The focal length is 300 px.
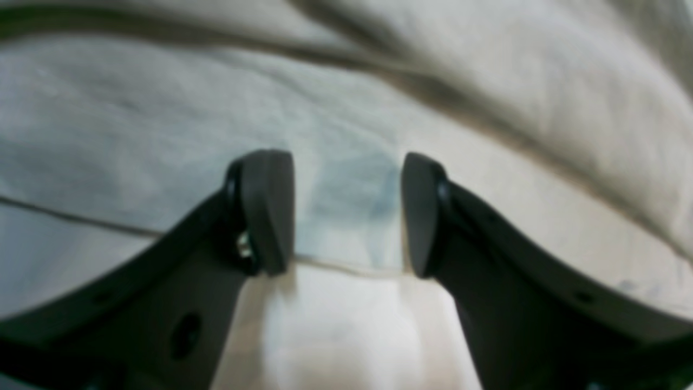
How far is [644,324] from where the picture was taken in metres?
0.046
